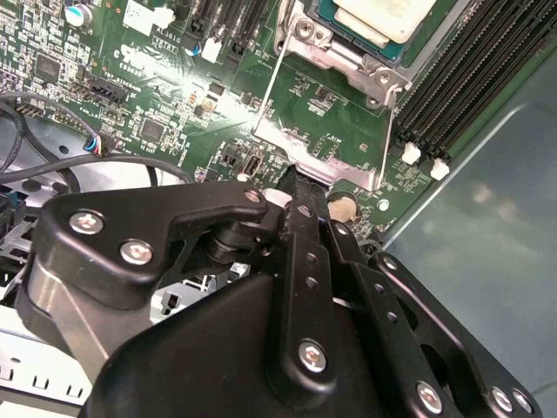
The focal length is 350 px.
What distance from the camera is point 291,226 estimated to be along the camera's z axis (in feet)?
0.374

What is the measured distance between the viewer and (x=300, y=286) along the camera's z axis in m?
0.079

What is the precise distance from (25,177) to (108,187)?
51mm

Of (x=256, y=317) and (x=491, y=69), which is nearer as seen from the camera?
(x=256, y=317)

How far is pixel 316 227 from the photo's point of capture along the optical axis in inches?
4.71

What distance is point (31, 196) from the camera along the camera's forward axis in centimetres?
22.6

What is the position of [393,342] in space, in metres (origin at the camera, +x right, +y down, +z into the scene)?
(0.026, 0.030, 0.076)

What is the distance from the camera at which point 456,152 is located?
0.199 metres

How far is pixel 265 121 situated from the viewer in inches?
7.55

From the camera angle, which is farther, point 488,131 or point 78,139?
point 78,139

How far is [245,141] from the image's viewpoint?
199 millimetres

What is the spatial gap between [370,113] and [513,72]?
0.072 m

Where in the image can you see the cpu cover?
[336, 170]

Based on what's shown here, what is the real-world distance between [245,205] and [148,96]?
113 mm

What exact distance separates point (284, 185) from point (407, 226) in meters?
0.105

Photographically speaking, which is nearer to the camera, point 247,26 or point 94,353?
point 94,353

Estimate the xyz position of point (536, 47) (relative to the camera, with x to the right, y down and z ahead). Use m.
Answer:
(0.127, -0.078, 0.166)

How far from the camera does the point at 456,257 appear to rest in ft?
0.580
